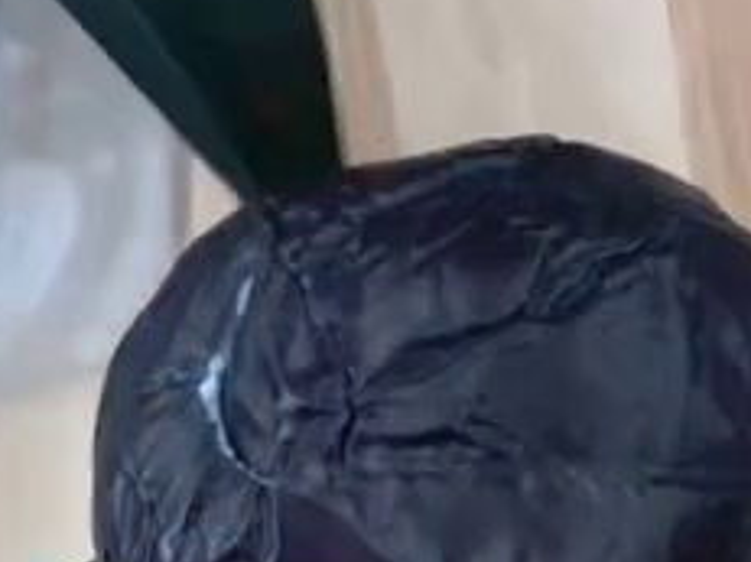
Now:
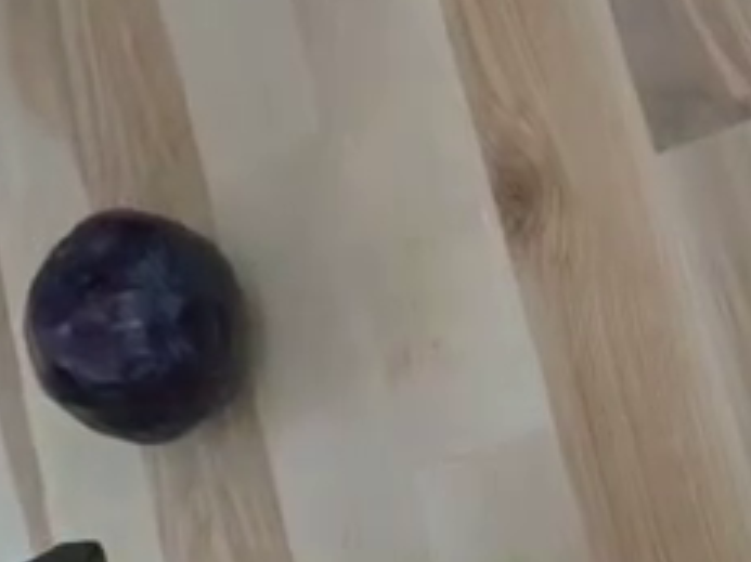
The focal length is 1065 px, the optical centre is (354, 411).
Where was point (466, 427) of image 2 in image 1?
out of view
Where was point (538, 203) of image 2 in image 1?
out of view
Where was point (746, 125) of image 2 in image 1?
out of view
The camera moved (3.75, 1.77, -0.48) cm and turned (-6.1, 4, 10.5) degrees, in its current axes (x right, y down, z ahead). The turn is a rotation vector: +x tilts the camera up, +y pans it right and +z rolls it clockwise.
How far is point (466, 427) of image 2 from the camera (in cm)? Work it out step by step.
Same point in image 1: out of view, so can't triangulate
Depth by eye ≈ 28.8 cm
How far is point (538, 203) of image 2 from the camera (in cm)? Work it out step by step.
Same point in image 1: out of view, so can't triangulate
Depth by eye ≈ 28.0 cm
